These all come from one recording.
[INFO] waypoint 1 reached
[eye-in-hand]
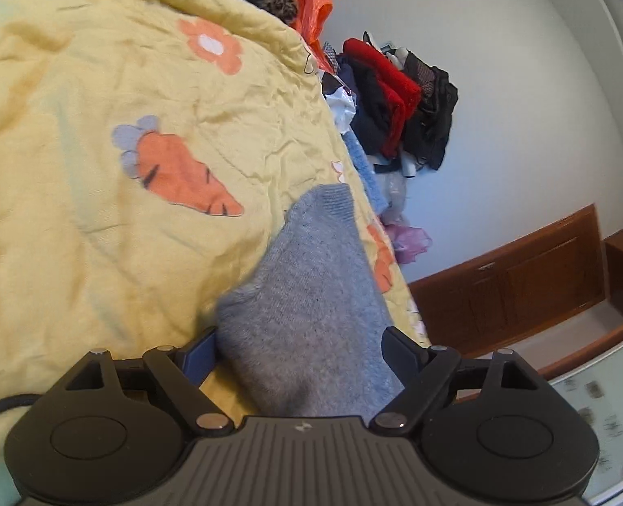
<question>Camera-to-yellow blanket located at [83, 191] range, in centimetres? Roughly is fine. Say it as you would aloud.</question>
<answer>Ten centimetres</answer>
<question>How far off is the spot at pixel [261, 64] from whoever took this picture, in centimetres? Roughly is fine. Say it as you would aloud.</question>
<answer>Thirty-three centimetres</answer>
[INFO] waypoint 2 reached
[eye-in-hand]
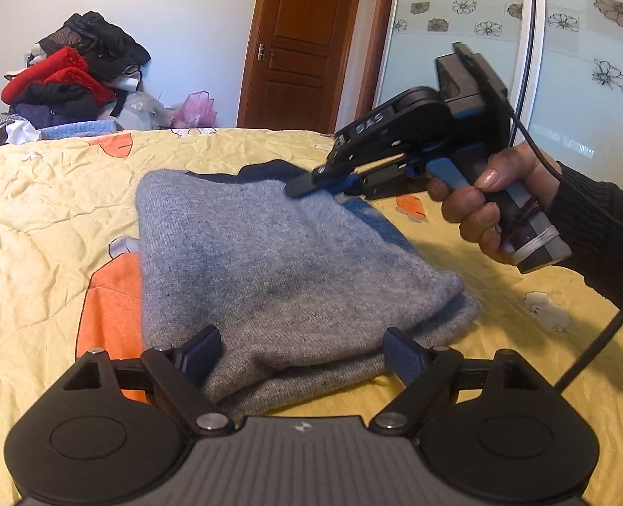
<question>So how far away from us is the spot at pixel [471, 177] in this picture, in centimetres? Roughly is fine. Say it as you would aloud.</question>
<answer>Nineteen centimetres</answer>
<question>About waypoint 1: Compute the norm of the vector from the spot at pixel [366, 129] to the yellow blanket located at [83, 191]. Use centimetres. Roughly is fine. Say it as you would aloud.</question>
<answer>One hundred fifty-one centimetres</answer>
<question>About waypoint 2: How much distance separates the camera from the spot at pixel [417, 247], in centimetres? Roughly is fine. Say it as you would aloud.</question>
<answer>Thirty-one centimetres</answer>
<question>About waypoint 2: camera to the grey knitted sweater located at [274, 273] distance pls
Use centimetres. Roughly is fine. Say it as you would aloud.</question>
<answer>Seventeen centimetres</answer>
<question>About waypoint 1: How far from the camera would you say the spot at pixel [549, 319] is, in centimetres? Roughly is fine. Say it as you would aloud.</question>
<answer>Two hundred seven centimetres</answer>
